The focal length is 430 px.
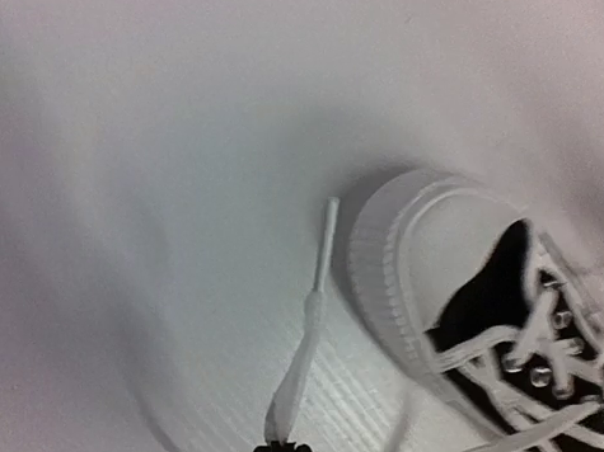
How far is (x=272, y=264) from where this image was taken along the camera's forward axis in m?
0.187

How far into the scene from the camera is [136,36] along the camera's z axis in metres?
0.186

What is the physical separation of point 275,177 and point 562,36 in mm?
253

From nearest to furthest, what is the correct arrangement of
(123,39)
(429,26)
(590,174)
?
(123,39) < (429,26) < (590,174)

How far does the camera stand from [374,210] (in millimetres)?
196

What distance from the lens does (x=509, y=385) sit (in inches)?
6.11

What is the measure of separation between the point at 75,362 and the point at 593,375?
0.225 meters

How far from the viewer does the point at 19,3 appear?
0.172 meters

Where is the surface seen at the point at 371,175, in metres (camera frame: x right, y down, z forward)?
(0.034, -0.024, 0.205)

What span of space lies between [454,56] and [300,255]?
0.150 metres

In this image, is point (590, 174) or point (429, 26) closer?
point (429, 26)

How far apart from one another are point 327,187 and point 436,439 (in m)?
0.139

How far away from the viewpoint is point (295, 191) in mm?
194

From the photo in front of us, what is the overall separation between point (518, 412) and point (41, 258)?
0.692 ft

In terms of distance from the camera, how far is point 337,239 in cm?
19.6

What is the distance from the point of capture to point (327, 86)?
0.206m

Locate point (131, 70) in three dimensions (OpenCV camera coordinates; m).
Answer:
(-0.079, -0.073, 0.183)

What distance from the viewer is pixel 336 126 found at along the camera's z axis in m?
0.204

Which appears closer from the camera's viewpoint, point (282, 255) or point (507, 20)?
point (282, 255)

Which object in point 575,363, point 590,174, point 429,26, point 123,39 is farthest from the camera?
point 590,174

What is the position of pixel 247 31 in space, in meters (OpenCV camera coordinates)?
(-0.027, -0.097, 0.200)

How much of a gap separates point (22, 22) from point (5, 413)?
7.43 inches

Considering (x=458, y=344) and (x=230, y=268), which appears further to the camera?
(x=230, y=268)
